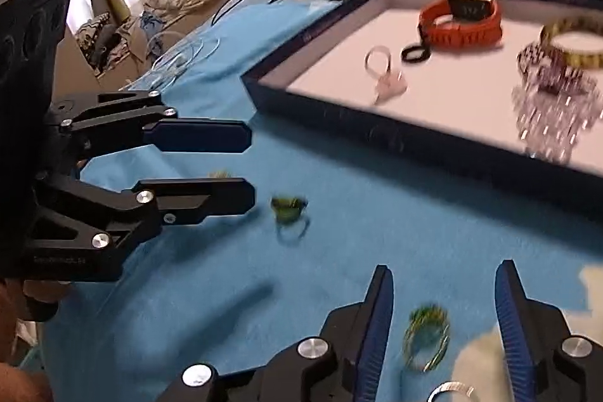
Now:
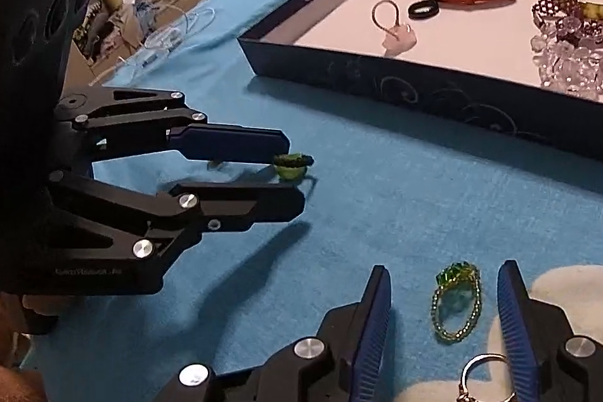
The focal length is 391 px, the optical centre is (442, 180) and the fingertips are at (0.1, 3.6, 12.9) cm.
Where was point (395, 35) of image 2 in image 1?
[386, 81]
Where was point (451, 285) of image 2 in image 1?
[422, 323]
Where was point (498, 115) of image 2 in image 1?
[475, 165]
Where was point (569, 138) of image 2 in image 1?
[538, 191]
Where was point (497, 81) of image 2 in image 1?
[474, 139]
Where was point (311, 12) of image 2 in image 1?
[310, 53]
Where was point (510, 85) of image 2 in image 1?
[487, 143]
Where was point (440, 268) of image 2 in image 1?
[414, 307]
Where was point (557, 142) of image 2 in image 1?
[527, 194]
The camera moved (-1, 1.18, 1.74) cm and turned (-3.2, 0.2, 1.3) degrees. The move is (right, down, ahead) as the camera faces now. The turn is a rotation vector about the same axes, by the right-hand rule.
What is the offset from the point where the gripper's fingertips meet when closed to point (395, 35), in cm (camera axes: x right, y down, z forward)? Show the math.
Same point in image 1: (386, 81)
Lens distortion: too large to triangulate
Depth by eye ≈ 23.0 cm
Right of the camera ≈ -2.9 cm
Down from the camera ≈ -9.0 cm
Offset = (right, down, depth) - fingertips = (-2.9, -9.0, 23.0) - (0.1, 3.6, 12.9) = (-3.0, -12.6, 10.1) cm
Between the fingers? no
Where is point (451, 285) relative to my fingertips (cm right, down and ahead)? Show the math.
Same point in image 1: (422, 323)
Lens distortion: small
Corrected for the turn = (422, 323) rotated by (3.2, -0.2, -1.3) degrees = (424, 299)
Disparity in x = 424 - 451 = -27 px
Pixels from centre = 424 - 442 = -18 px
Depth = (focal length * move right - pixels from centre * move ahead) / disparity = (391 * (-1) - (-18) * 1.74) / (-27) = (-391 - (-31.32)) / (-27) = -359.68 / (-27) = 13.3 cm
Right of the camera = (x - centre x) * depth / focal length = (451 - 442) * 13.3 / 391 = 0.3 cm
Down from the camera = (y - centre y) * depth / focal length = (285 - 180) * 13.3 / 391 = 3.6 cm
Offset = (right, down, depth) - fingertips = (0.3, 3.6, 13.3) - (0.1, 3.6, 12.9) = (0.2, 0.0, 0.4) cm
Between the fingers? yes
